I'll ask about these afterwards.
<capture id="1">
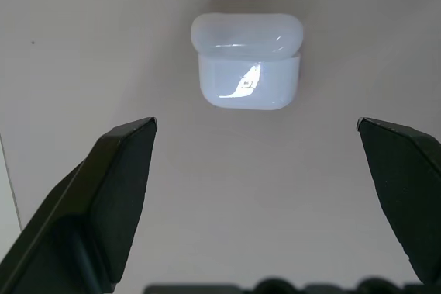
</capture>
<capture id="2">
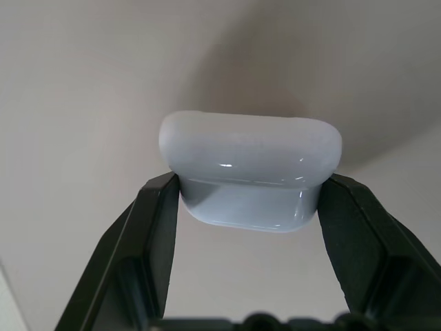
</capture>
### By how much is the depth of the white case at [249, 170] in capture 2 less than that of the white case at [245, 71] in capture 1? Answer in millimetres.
54 millimetres.

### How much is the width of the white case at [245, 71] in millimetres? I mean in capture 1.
45 millimetres.

